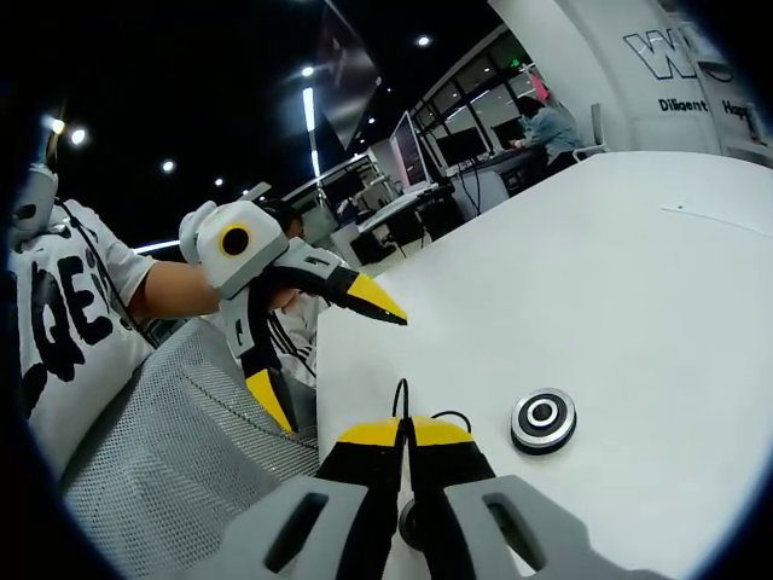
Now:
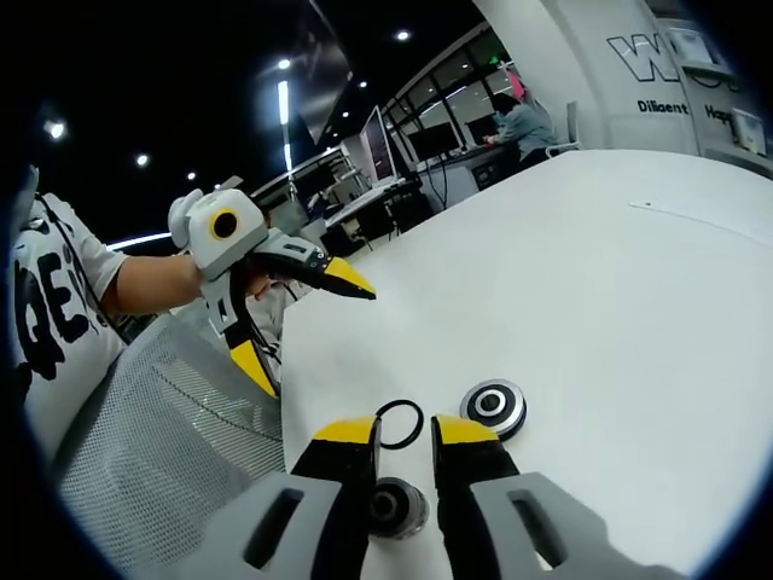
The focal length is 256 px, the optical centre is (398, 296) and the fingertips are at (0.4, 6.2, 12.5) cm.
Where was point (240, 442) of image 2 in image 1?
[269, 447]
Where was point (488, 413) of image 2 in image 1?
[540, 423]
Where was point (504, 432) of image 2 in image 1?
[554, 443]
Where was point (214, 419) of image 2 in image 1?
[242, 423]
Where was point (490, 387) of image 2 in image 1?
[542, 396]
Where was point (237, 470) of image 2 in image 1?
[266, 475]
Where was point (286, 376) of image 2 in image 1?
[321, 384]
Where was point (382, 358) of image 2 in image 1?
[420, 369]
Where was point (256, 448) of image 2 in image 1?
[285, 454]
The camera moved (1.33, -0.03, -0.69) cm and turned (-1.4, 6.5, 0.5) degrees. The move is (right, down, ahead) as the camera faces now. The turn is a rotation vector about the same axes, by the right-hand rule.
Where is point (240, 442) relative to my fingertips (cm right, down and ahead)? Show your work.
Match in image 1: (269, 447)
Lens distortion: too large to triangulate
Depth ≈ 19.0 cm
Right of the camera ≈ -15.9 cm
Down from the camera ≈ 14.8 cm
From the fingertips = (right, down, depth) - fingertips = (-15.9, 14.8, 19.0) - (0.4, 6.2, 12.5) = (-16.3, 8.6, 6.5) cm
Would closing now pinch that exact spot? no
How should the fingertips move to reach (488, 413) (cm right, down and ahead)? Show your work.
Match in image 1: (540, 423)
Lens distortion: too large to triangulate
Depth ≈ 13.4 cm
Right of the camera ≈ 5.4 cm
Down from the camera ≈ 7.0 cm
From the fingertips = (right, down, depth) - fingertips = (5.4, 7.0, 13.4) - (0.4, 6.2, 12.5) = (5.0, 0.8, 0.9) cm
Would closing now pinch that exact spot? maybe
